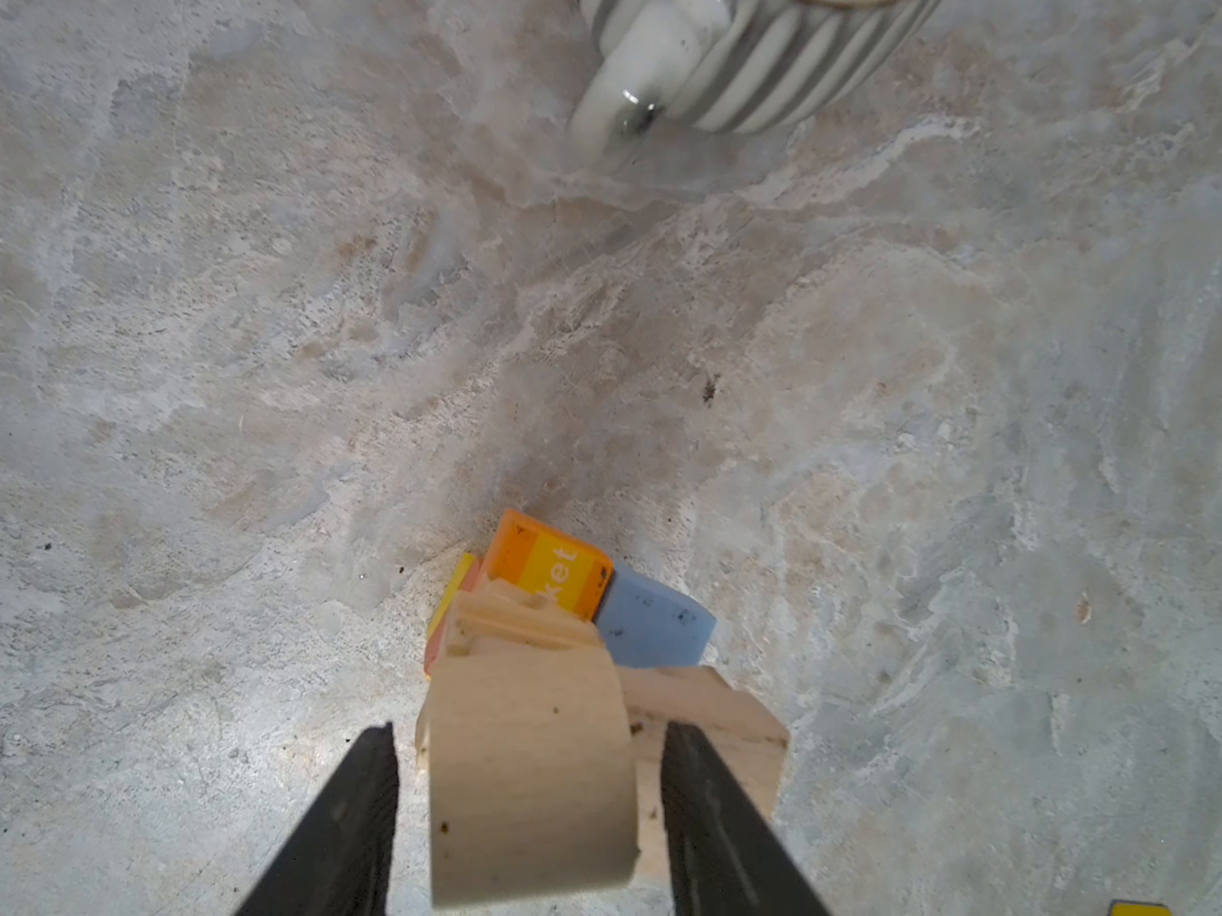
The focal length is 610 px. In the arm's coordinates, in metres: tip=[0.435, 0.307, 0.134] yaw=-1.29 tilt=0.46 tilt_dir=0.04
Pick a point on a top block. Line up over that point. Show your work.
Top block: pixel (524, 768)
Spot straight below the gripper: (518, 766)
Gap right in the picture: about 0.001 m
Gap up in the picture: about 0.003 m
Picture right, in the arm's axes = (cos(yaw), sin(yaw)) = (cos(-1.29), sin(-1.29)) = (0.277, -0.961)
Picture up, in the arm's axes = (-sin(yaw), cos(yaw)) = (0.961, 0.277)
Move = gap right * picture right + gap up * picture up = 0.001 * (0.277, -0.961) + 0.003 * (0.961, 0.277) = (0.003, 0.000) m
Target = tip + move = (0.435, 0.307) + (0.003, 0.000) = (0.438, 0.307) m
Distance to move = sqrt(0.003^2 + 0.000^2) = 0.003 m
Lined up to begin with (within 0.02 m)? 0.003 < 0.02, so yes
